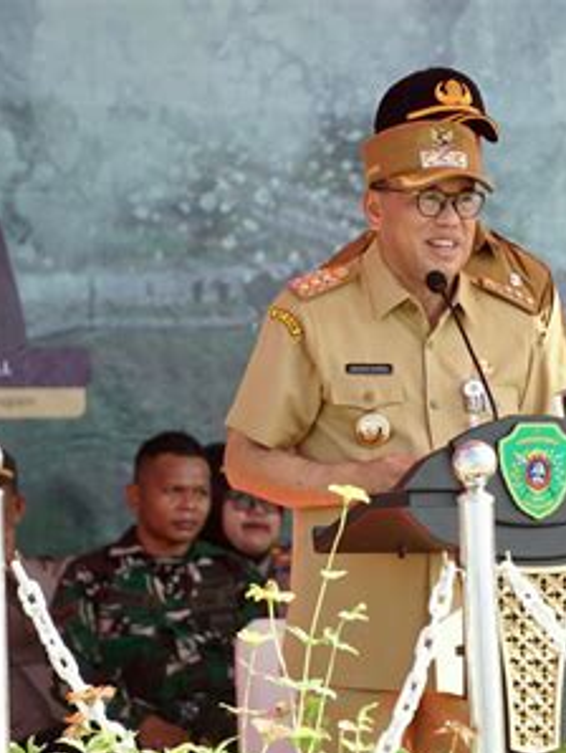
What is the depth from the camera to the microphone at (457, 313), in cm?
1234.9
